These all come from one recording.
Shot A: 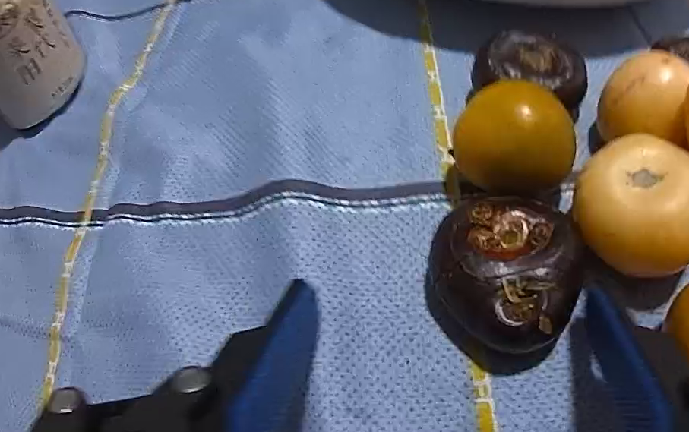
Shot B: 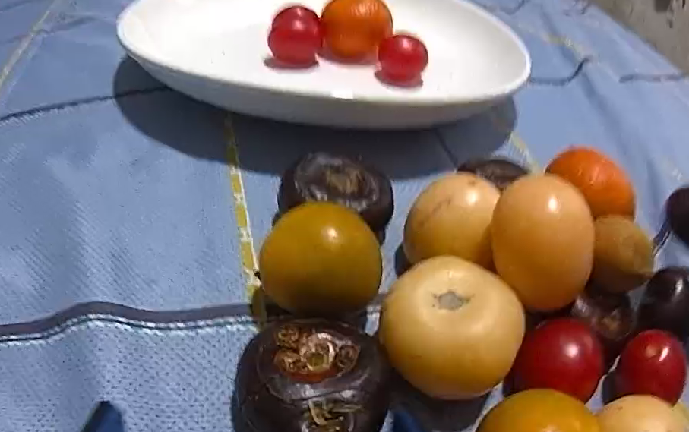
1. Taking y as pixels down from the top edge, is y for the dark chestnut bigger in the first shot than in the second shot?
no
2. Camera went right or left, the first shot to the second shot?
right
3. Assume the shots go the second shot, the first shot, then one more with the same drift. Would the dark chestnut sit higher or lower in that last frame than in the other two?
higher
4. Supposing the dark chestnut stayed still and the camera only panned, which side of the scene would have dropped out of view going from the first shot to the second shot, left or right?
left
